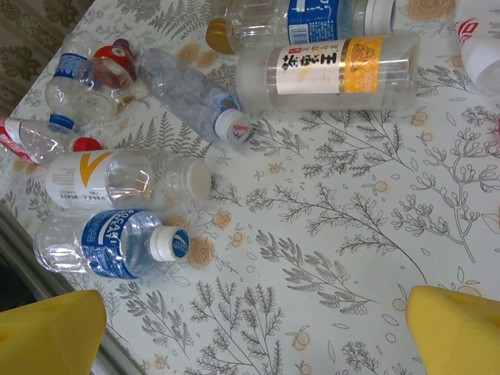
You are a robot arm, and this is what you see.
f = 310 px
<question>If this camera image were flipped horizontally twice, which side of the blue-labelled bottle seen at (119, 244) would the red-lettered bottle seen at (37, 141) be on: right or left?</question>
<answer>Left.</answer>
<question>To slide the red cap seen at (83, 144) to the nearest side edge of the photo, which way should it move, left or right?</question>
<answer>Left.</answer>
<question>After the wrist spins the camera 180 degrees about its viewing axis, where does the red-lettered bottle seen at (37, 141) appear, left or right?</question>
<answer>Right.</answer>
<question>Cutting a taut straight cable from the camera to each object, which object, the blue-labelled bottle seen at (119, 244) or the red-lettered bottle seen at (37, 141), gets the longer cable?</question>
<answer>The red-lettered bottle.</answer>
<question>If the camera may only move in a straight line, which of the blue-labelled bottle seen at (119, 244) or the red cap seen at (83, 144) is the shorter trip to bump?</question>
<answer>The blue-labelled bottle.</answer>
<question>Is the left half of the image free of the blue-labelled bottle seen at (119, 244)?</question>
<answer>No.</answer>
